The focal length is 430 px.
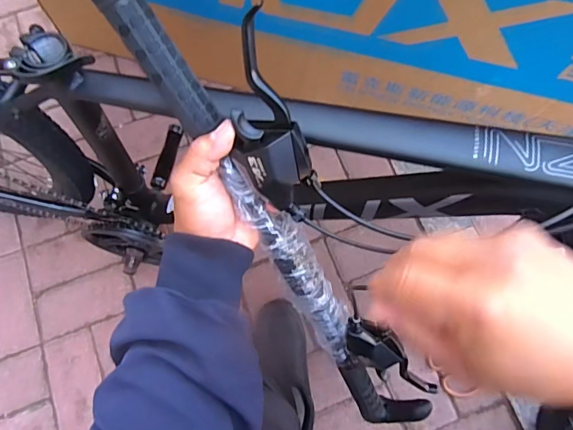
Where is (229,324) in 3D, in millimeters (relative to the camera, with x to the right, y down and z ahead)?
(-45, 83, 338)

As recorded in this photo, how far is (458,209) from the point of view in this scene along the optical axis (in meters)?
0.443

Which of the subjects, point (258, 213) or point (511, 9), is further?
point (511, 9)

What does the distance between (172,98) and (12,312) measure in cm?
75.0

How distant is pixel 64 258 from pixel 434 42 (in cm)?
80.5

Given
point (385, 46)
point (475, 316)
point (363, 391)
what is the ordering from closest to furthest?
1. point (475, 316)
2. point (363, 391)
3. point (385, 46)

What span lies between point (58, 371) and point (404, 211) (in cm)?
72.9

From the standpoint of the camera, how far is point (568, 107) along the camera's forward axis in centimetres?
74.4

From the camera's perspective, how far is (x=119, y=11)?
0.286m

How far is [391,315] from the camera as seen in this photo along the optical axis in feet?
0.896

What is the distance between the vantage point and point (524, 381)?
0.772 ft

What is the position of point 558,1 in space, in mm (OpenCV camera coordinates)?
(340, -270, 550)

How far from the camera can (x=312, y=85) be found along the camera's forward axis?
0.862 meters

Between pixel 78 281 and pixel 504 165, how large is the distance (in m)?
0.806

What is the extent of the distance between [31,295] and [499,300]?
2.894ft

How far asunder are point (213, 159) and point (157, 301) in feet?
0.377

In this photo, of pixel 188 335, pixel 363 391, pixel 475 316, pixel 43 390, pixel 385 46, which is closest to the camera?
pixel 475 316

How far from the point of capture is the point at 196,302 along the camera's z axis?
32.6cm

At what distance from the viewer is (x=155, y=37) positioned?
30.0cm

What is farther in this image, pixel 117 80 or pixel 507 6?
pixel 507 6

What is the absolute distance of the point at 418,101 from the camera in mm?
817

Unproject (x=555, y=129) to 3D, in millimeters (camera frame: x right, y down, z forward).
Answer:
(474, -153, 787)
